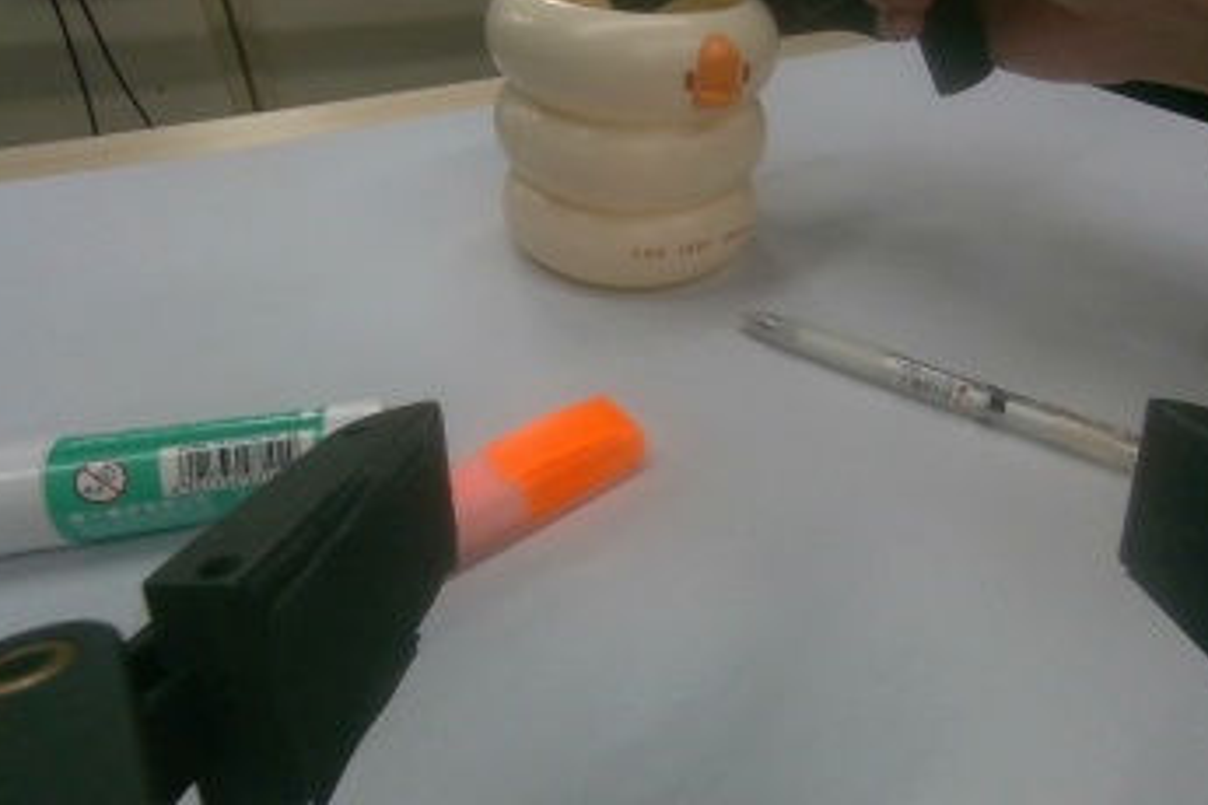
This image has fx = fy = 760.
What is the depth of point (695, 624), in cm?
18.3
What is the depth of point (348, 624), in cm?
6.8
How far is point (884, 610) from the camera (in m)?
0.191
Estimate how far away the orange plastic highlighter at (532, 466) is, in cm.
20.9
